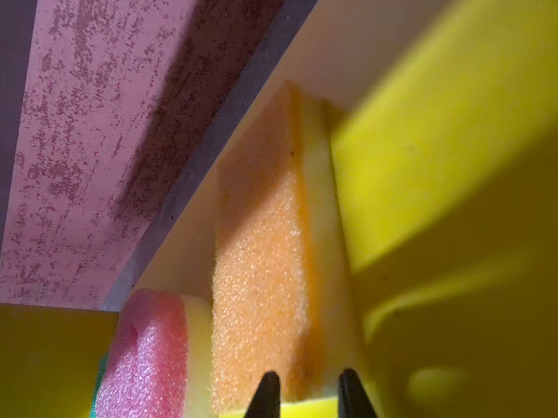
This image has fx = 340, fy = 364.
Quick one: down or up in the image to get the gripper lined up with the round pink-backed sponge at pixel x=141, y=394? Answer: Down.
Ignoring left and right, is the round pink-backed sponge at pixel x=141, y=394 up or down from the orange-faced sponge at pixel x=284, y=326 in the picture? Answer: Down.
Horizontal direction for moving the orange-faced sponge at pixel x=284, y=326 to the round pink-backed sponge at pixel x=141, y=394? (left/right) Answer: Left.
